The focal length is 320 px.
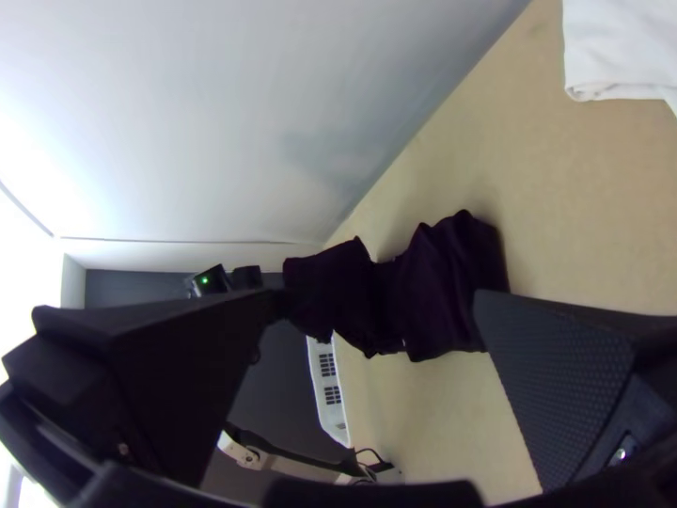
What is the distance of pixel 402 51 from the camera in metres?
0.479

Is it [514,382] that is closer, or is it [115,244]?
[514,382]

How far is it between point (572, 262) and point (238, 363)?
320 millimetres

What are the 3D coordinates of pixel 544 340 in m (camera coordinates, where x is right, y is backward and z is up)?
(0.047, -0.062, -0.022)

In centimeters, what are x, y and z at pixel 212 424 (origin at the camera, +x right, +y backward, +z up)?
(-3.5, -7.4, -4.6)

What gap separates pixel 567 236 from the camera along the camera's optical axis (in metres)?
0.271

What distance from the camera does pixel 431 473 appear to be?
50.8 cm

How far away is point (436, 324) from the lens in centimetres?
45.1

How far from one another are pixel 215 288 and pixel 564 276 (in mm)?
468

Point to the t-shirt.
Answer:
[450,282]

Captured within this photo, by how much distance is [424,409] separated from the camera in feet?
1.760

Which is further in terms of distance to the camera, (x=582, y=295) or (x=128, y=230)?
(x=128, y=230)

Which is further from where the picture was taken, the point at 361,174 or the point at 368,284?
the point at 361,174

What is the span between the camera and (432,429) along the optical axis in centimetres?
51.3

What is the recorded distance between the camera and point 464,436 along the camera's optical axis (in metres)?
0.426

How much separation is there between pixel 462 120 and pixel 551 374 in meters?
0.440

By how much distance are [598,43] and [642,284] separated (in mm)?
219

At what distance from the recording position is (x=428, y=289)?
0.459 metres
